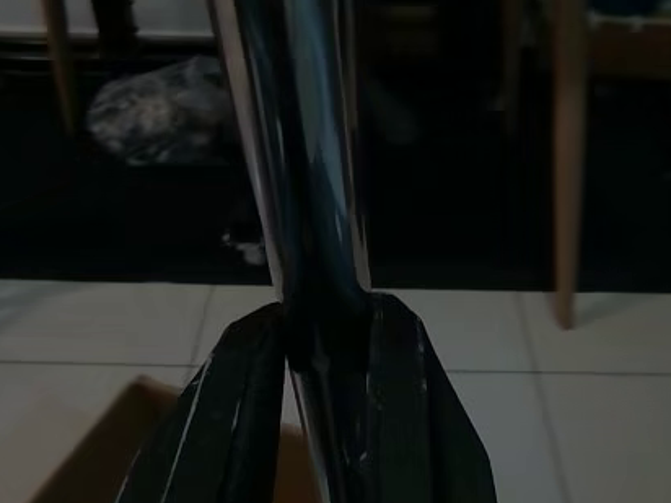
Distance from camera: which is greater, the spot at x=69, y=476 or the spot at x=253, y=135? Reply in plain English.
I think the spot at x=69, y=476.
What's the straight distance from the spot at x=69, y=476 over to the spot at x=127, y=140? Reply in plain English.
About 83.9 cm, straight-line.
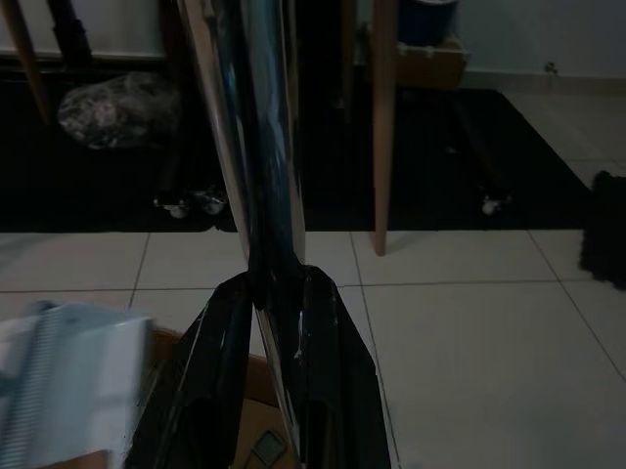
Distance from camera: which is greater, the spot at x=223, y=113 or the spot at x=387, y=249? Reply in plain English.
I think the spot at x=387, y=249.
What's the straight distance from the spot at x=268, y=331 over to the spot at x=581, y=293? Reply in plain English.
About 109.6 cm, straight-line.
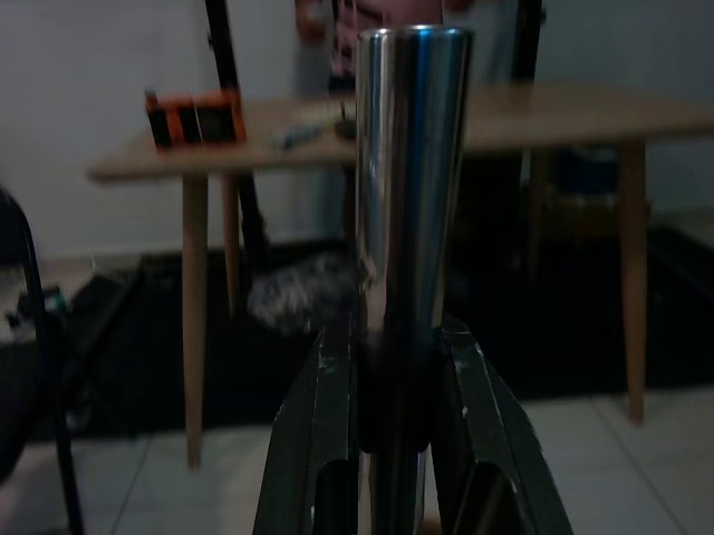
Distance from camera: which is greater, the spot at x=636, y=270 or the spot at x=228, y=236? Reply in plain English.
I think the spot at x=228, y=236.
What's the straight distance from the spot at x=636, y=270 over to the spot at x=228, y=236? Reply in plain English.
About 98.3 cm, straight-line.
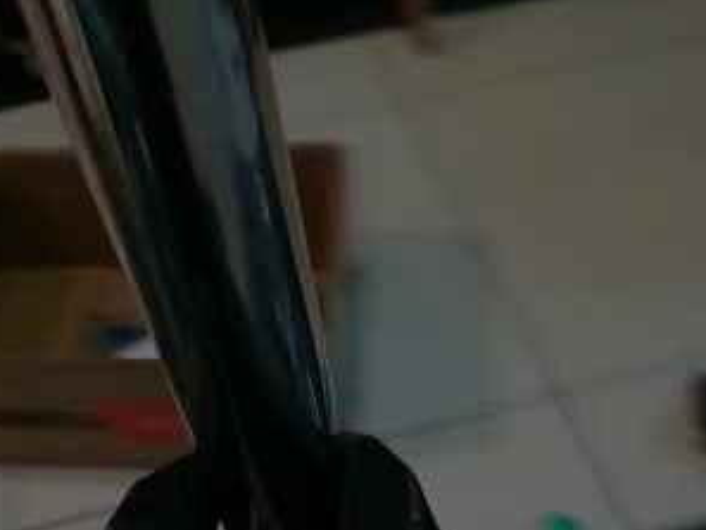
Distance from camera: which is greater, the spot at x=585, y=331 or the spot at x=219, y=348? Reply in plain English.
I think the spot at x=585, y=331.
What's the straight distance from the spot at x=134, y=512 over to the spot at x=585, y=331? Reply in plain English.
About 90.5 cm, straight-line.
